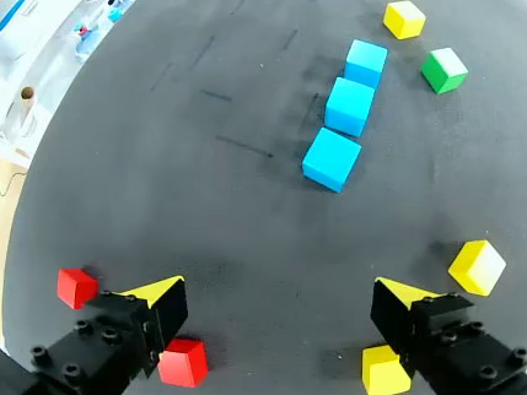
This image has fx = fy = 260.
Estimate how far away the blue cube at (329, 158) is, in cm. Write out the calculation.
True size: about 3.0 cm
Endpoints: (310, 149), (350, 169)
Apparent size = sqrt((350 - 310)^2 + (169 - 149)^2) = 45 px
Depth = focal length * true size / apparent size = 260 * 3.0 / 45 = 17.3 cm
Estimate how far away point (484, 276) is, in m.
0.132
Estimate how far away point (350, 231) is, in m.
0.182
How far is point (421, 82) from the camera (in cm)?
20.3
